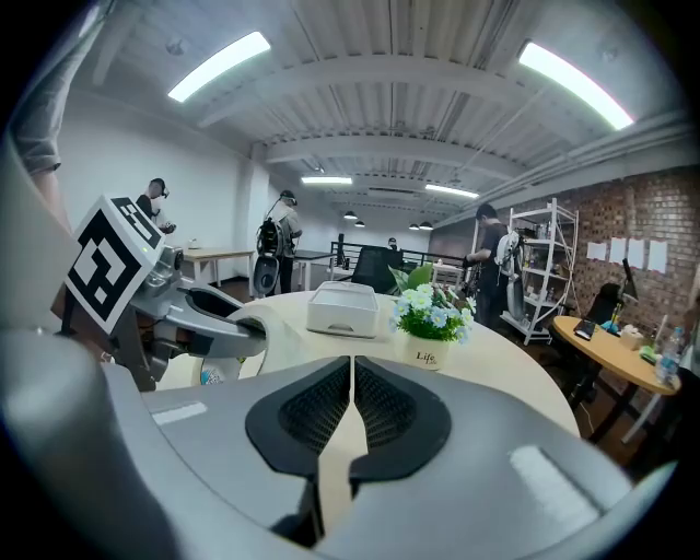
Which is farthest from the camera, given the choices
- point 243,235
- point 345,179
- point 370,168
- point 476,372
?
point 370,168

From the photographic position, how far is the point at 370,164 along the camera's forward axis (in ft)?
11.67

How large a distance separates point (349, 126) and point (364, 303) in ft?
10.15

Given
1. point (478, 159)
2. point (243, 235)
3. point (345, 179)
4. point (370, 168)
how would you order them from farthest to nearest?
1. point (370, 168)
2. point (345, 179)
3. point (243, 235)
4. point (478, 159)

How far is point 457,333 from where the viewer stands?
27.1cm

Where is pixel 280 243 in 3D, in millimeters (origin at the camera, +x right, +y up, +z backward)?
(-798, 364, -1702)

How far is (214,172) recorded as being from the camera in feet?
6.79

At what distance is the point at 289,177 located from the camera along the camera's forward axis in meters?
3.92

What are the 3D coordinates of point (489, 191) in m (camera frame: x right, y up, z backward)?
(3.008, 1.870, -2.786)

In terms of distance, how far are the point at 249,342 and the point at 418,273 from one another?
0.33m

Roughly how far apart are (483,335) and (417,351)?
37.3cm

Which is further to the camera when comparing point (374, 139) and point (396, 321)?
point (374, 139)

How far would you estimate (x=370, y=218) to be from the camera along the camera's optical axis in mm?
5283

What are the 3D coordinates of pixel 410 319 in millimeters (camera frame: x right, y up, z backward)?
(115, -87, -314)

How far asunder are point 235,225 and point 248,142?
5.888ft

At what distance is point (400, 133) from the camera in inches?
87.77

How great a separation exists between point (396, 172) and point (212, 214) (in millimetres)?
4236

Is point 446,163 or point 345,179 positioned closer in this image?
point 446,163

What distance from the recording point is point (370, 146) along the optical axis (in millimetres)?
2443

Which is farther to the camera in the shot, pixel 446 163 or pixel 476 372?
pixel 446 163

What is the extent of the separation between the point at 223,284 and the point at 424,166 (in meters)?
4.98

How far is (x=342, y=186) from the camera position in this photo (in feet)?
15.69

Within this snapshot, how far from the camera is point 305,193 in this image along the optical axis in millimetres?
4747
